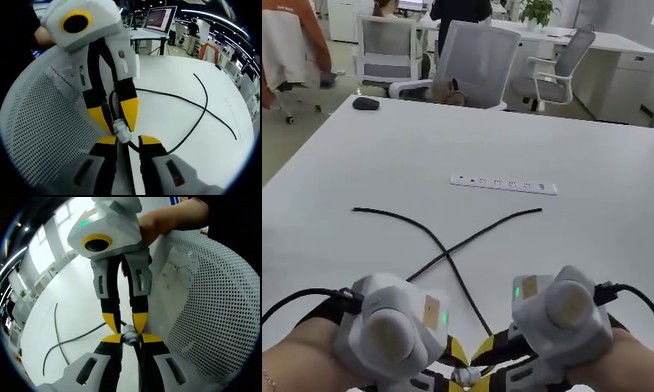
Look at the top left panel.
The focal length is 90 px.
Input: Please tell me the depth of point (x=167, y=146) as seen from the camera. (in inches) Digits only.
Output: 7.1
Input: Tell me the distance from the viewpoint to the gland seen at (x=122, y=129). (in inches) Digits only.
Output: 3.9
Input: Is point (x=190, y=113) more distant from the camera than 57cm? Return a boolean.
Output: false
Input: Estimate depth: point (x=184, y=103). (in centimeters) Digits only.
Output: 26.1
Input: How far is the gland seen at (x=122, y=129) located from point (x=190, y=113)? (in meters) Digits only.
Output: 0.250
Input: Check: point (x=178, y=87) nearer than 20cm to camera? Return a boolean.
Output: false
